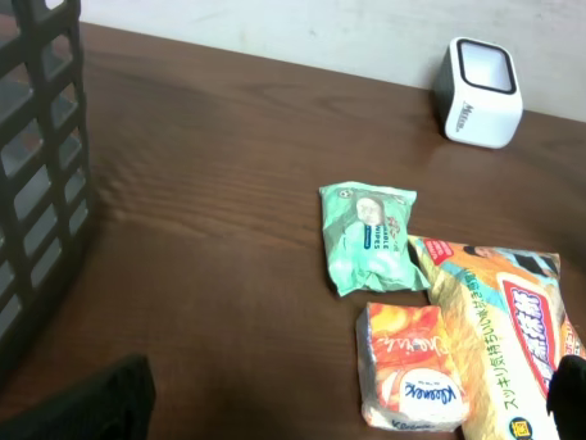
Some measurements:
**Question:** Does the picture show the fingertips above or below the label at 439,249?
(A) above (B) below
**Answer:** B

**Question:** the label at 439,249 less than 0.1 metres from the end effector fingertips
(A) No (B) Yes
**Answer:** A

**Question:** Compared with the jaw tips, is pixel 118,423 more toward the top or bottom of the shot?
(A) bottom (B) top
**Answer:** A

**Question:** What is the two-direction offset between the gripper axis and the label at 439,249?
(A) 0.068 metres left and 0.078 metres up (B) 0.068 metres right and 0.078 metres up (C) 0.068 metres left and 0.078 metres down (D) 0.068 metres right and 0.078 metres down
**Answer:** D

